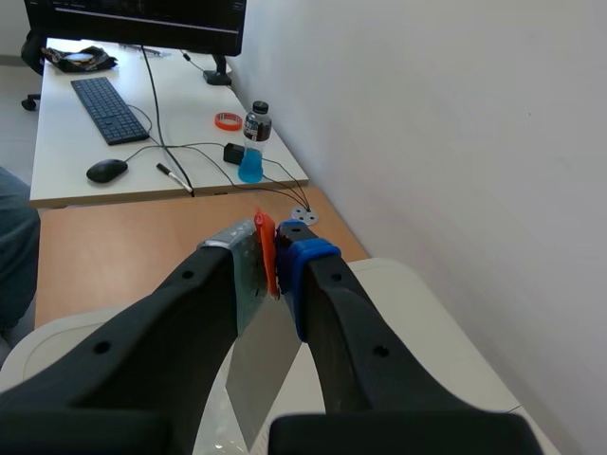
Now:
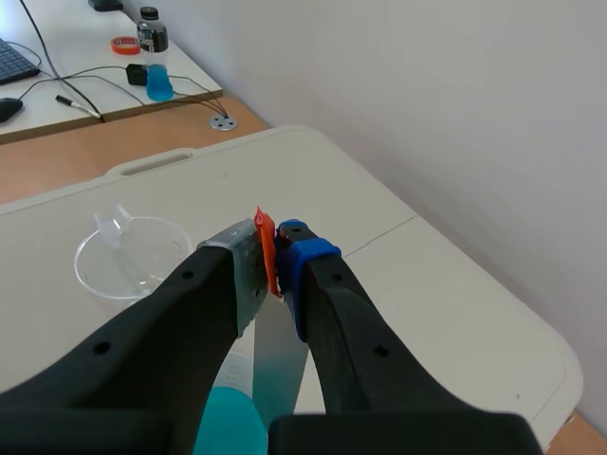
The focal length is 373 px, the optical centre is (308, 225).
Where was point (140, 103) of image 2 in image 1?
[230, 183]
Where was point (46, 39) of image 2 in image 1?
[161, 107]
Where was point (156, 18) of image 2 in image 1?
[265, 112]
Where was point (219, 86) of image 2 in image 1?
[306, 176]
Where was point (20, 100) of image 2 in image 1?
[126, 162]
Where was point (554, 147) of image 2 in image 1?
out of view
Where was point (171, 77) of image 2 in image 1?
[263, 160]
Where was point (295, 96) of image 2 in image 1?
[385, 210]
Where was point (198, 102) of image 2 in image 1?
[283, 191]
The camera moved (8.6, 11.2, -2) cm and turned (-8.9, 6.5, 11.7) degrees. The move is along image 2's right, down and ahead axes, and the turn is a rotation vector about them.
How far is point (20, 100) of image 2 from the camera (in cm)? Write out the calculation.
In image 1: (126, 162)
Lens distortion: too large to triangulate
Depth by eye: about 89.2 cm
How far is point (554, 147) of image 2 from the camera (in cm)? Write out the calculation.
In image 1: out of view, so can't triangulate
Depth by eye: about 49.0 cm
